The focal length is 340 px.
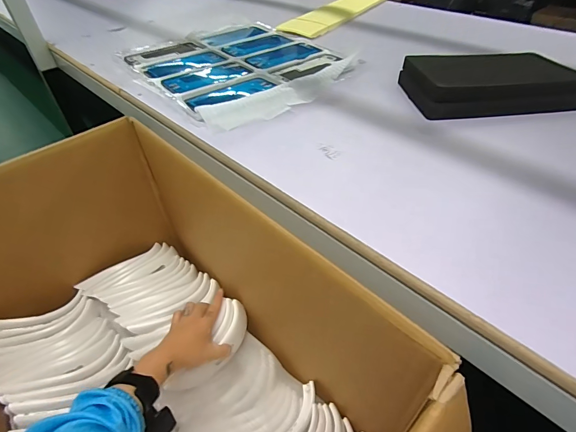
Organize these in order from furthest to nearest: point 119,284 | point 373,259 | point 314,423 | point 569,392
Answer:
point 119,284
point 314,423
point 373,259
point 569,392

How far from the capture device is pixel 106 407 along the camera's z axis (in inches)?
14.31

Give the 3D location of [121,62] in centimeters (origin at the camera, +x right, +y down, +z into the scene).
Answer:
(-36.4, -33.5, 75.7)

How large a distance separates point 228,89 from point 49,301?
535mm

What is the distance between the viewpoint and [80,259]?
0.68m

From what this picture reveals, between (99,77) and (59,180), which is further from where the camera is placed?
(99,77)

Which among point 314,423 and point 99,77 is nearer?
point 314,423

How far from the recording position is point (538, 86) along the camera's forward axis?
52.7 cm

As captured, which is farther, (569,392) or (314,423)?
(314,423)

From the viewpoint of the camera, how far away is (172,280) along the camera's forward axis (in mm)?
692

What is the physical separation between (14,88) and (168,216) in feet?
7.56

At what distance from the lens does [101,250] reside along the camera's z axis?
704mm

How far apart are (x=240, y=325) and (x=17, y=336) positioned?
400 mm

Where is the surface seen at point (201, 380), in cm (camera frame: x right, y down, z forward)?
(-14.6, 27.7, 56.7)

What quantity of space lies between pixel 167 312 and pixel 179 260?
13.8cm

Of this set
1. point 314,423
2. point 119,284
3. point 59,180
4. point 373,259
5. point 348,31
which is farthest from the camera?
point 348,31

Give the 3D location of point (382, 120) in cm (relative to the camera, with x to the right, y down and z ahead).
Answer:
(15.4, -15.6, 57.1)

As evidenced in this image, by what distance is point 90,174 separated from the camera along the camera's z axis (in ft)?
2.01

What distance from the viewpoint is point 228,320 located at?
0.59 m

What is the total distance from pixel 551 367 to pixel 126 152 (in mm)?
664

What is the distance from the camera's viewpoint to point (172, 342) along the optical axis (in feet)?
1.67

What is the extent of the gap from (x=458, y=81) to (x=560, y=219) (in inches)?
9.75

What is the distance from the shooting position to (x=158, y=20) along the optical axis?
1.25 meters
